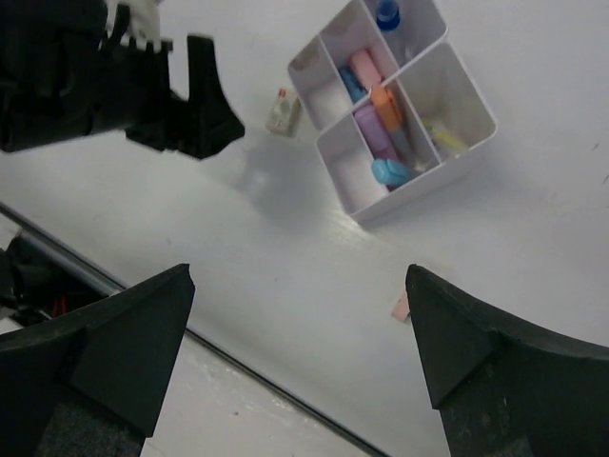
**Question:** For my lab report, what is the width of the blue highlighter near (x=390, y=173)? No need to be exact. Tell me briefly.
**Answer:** In reality, the blue highlighter near (x=390, y=173) is 0.02 meters wide.

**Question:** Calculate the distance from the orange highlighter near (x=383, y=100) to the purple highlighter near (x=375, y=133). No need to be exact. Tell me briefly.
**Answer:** From the orange highlighter near (x=383, y=100) to the purple highlighter near (x=375, y=133) it is 0.04 meters.

